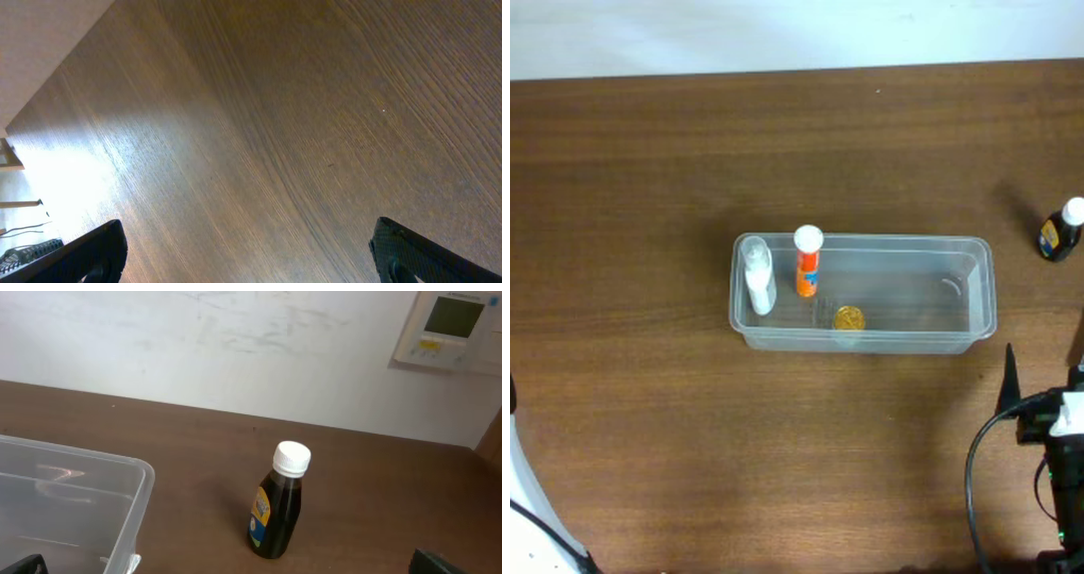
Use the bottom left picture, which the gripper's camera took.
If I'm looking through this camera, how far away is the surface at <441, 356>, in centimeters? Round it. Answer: 66 cm
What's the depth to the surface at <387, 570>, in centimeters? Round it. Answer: 36 cm
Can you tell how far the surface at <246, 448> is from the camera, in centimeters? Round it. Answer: 54 cm
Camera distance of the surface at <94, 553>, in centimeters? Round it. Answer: 29 cm
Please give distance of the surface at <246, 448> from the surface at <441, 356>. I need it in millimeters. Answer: 399 mm
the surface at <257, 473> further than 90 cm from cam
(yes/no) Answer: No
